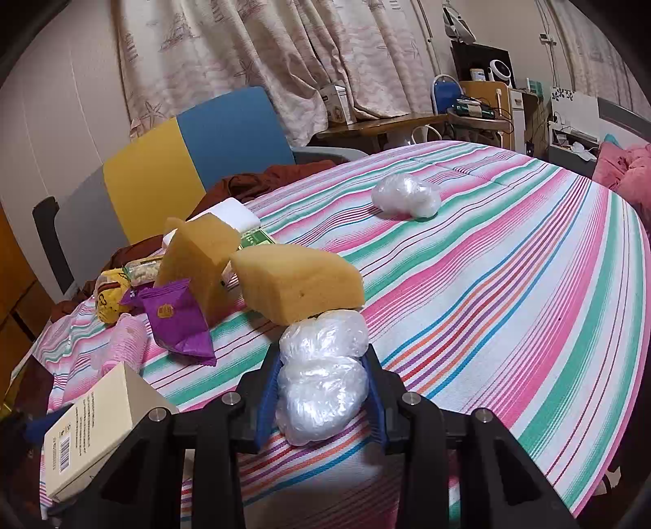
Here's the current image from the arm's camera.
How far is the striped cover at 508,285 from me, looking through this camera?
[A] 5.2 inches [B] 3.3 inches [C] 1.3 inches [D] 2.1 inches
Answer: A
For the yellow sponge at 296,289 and the crumpled plastic bag at 321,374, which is farther from the camera?
[A] the yellow sponge [B] the crumpled plastic bag
Answer: A
what is distance of point 381,315 to the camera
[A] 10.3 inches [B] 5.9 inches
Answer: B
Along the viewing direction, how far away is point 304,293?
[A] 3.3 inches [B] 5.1 inches
Answer: B
Which lies at the greater depth: point 379,79 or point 210,168?
[A] point 379,79 [B] point 210,168
Answer: A
does point 171,274 sit closer to the lens than point 213,123 does
[A] No [B] Yes
Answer: B
How far are the crumpled plastic bag at 321,374 and the striped cover at 508,285 from each other?
[A] 3.6 inches [B] 1.6 inches [C] 5.3 inches [D] 2.4 inches
Answer: C
